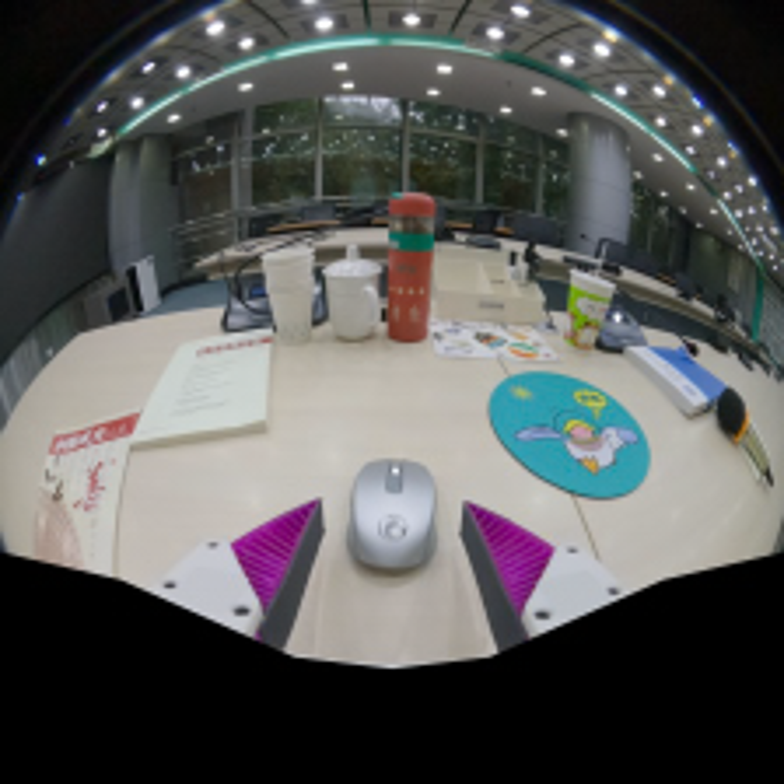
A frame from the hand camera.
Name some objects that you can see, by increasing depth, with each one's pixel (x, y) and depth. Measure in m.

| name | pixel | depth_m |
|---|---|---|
| silver computer mouse | [393, 498] | 0.201 |
| teal round mouse pad | [568, 432] | 0.298 |
| white paper notepad | [218, 386] | 0.339 |
| red thermos bottle | [411, 215] | 0.363 |
| white paper cup | [285, 267] | 0.382 |
| white lidded mug | [351, 285] | 0.404 |
| white paper cup | [589, 299] | 0.407 |
| white paper cup | [292, 309] | 0.424 |
| sticker sheet | [453, 337] | 0.485 |
| beige box | [477, 285] | 0.557 |

